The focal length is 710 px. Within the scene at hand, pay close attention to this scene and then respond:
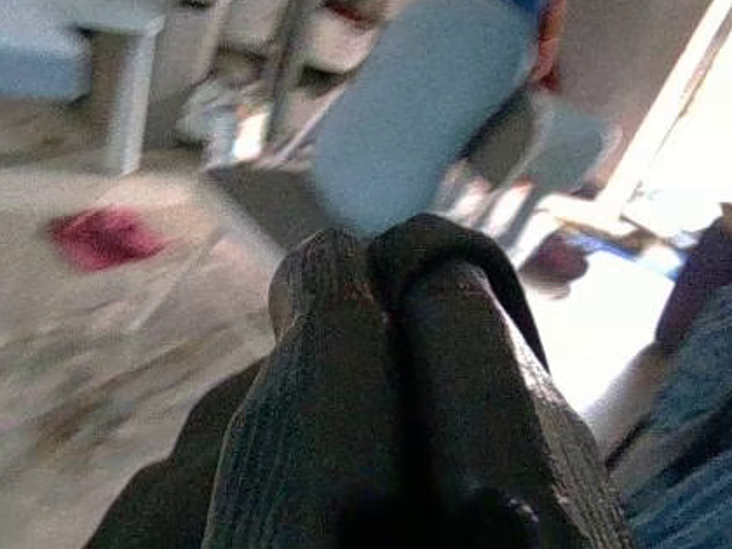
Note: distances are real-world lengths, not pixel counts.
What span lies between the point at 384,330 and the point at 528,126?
112.3 cm

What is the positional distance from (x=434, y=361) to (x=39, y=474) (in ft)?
3.683

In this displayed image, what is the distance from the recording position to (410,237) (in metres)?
0.091

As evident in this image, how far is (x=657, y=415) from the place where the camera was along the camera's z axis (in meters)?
0.896

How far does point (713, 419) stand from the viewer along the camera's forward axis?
30.72 inches

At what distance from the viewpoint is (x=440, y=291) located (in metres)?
0.079

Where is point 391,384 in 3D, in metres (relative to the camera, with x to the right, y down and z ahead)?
(0.002, 0.010, 0.067)

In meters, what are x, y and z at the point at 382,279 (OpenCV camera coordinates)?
(0.002, 0.001, 0.085)

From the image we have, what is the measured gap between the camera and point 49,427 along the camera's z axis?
110.9 cm

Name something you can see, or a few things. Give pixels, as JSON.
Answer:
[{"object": "black garment", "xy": [281, 521]}]

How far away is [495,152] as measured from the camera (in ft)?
3.861

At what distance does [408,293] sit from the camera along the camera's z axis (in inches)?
3.20

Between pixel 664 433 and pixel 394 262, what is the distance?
2.830 feet

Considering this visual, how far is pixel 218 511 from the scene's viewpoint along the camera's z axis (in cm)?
6.2
